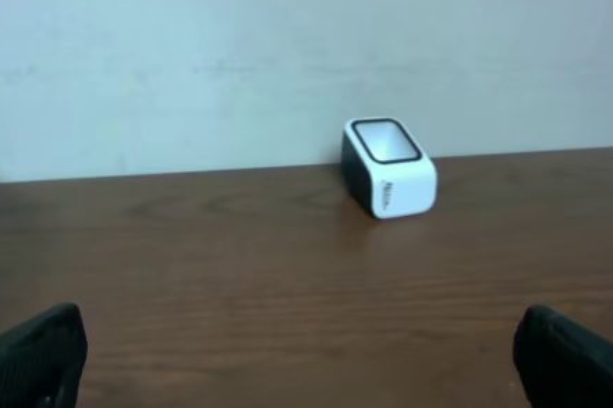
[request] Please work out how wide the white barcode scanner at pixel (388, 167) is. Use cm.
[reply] about 11.8 centimetres
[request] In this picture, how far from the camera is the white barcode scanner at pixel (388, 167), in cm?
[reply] about 52.2 centimetres
